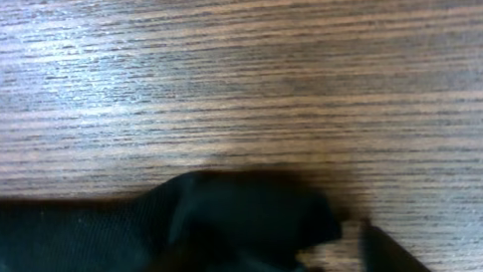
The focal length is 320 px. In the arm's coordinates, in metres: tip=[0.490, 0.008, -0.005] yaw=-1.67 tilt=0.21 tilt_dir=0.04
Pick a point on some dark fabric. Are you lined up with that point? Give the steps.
Dark fabric: at (62, 252)
Spot straight below the gripper: (289, 240)
Offset right in the picture ≈ -0.072 m
Offset up in the picture ≈ -0.009 m
Picture right, in the arm's axes = (cos(yaw), sin(yaw)) = (cos(-1.67), sin(-1.67)) = (-0.099, -0.995)
Picture up, in the arm's axes = (-sin(yaw), cos(yaw)) = (0.995, -0.099)
Move = offset right × picture right + offset up × picture up = -0.072 × (-0.099, -0.995) + (-0.009) × (0.995, -0.099) = (-0.002, 0.073) m
Goal = tip + move = (0.490, 0.008) + (-0.002, 0.073) = (0.488, 0.081) m
Distance to move = √((-0.002)² + 0.073²) = 0.073 m
Lined up (within 0.02 m)? 0.073 ≥ 0.02, so no
